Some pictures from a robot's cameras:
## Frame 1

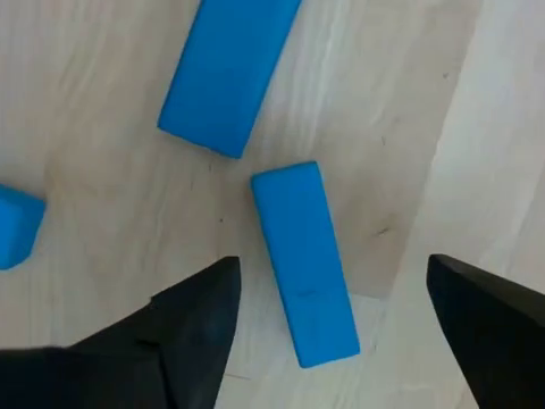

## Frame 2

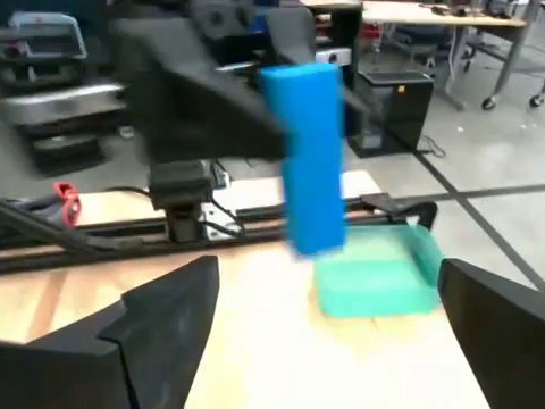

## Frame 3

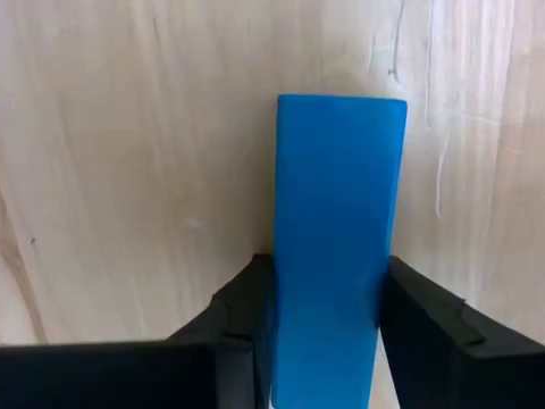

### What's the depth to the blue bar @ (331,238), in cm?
Around 8.6 centimetres

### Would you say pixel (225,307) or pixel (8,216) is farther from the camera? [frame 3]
Pixel (8,216)

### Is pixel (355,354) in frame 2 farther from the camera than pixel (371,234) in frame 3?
Yes

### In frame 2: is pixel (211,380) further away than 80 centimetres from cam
No

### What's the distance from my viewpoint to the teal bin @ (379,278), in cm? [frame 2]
Around 56.2 centimetres

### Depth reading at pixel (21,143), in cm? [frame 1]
Around 13.5 centimetres

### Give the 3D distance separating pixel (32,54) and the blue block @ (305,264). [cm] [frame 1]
Around 11.8 centimetres

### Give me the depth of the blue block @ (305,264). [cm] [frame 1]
Around 12.8 centimetres

